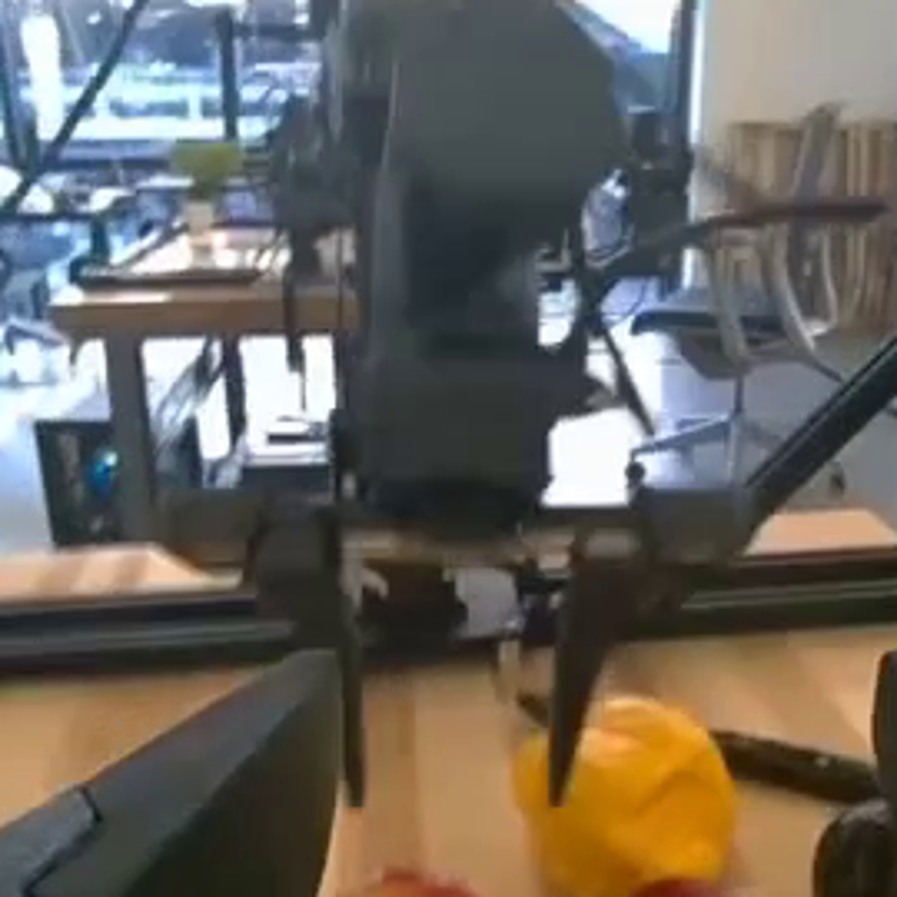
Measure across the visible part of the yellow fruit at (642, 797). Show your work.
Actual size ≈ 7.9 cm
Edges: (531, 839), (721, 768)
Size in pixels = √((721 - 531)² + (839 - 768)²) = 203 px
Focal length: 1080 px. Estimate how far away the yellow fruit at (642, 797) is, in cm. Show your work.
Depth = focal length · actual size / size in pixels = 1080 · 7.9 / 203 = 42.0 cm
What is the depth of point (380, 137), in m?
0.325
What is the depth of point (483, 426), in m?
0.285
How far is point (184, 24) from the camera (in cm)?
339.5
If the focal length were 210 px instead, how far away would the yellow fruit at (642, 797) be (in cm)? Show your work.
Depth = focal length · actual size / size in pixels = 210 · 7.9 / 203 = 8.2 cm
